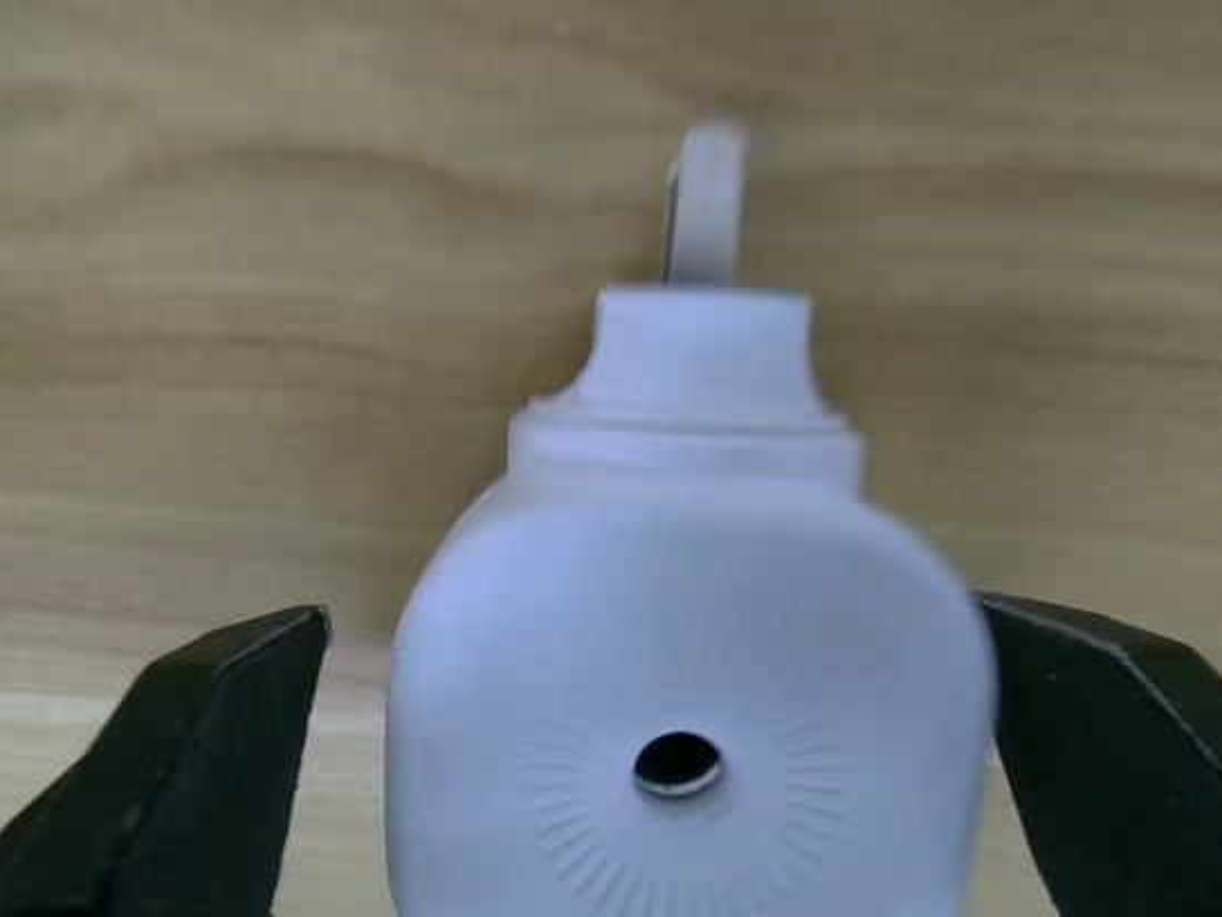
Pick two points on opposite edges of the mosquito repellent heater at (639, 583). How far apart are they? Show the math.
Real size ≈ 4.8 cm
Edge pixels: (425, 573), (970, 600)
Size in the image = √((970 − 425)² + (600 − 573)²) = 546 px
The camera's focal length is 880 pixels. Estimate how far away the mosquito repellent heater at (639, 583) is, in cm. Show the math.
Depth = focal length × real size ÷ size in the image = 880 × 4.8 ÷ 546 = 7.7 cm
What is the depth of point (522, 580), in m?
0.08
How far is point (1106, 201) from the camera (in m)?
0.10
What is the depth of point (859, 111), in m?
0.09
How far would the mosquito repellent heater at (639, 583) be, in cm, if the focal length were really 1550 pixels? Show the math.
Depth = focal length × real size ÷ size in the image = 1550 × 4.8 ÷ 546 = 13.6 cm
